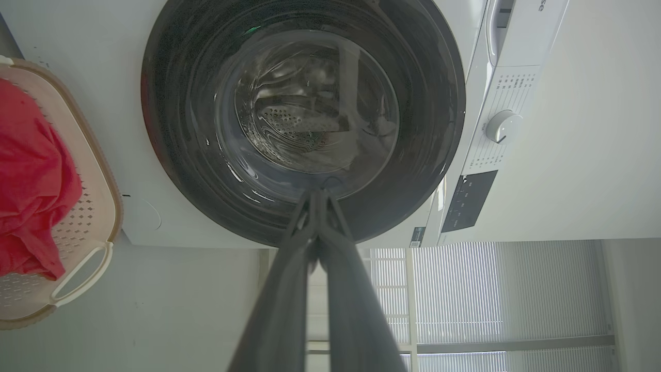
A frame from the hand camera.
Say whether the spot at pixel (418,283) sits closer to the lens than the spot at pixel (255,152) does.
no
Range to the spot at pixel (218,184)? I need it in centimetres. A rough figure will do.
45
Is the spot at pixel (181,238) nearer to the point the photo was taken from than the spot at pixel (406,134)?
no
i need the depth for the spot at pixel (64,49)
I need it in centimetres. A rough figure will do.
37
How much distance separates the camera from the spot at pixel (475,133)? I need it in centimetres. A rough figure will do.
44
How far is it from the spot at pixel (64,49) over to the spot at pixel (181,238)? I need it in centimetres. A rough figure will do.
41
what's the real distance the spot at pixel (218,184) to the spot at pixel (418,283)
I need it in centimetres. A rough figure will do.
219
